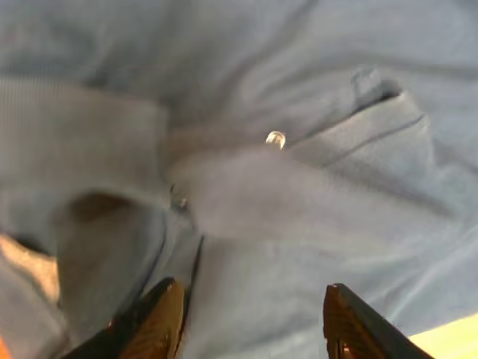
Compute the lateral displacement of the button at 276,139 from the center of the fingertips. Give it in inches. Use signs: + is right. +0.5
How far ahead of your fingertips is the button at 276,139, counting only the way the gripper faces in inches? 4.5
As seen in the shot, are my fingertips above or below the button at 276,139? below
